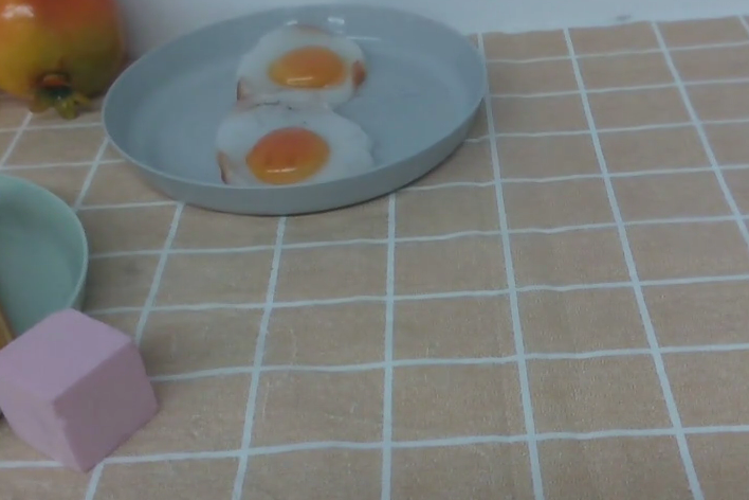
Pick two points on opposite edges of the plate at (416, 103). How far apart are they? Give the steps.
Real size ≈ 18.6 cm
Opposite edges: (106, 131), (487, 89)
Size in the image = √((487 - 106)² + (131 - 89)²) = 383 px
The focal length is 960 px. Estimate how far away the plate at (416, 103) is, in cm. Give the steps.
Distance from the camera = focal length · real size / size in the image = 960 · 18.6 / 383 = 46.6 cm
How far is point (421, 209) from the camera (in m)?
0.421
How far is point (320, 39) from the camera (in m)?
0.525
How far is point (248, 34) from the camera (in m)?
0.534
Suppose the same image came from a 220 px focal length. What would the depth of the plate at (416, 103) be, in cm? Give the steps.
Distance from the camera = focal length · real size / size in the image = 220 · 18.6 / 383 = 10.7 cm
